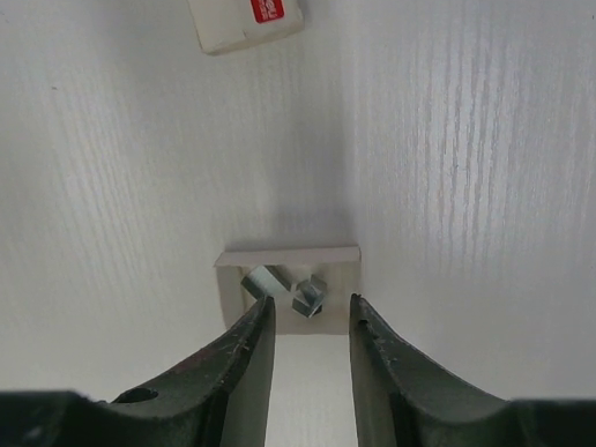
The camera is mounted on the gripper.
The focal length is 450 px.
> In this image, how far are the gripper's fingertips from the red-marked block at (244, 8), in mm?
92mm
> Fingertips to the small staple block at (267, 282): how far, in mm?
29mm
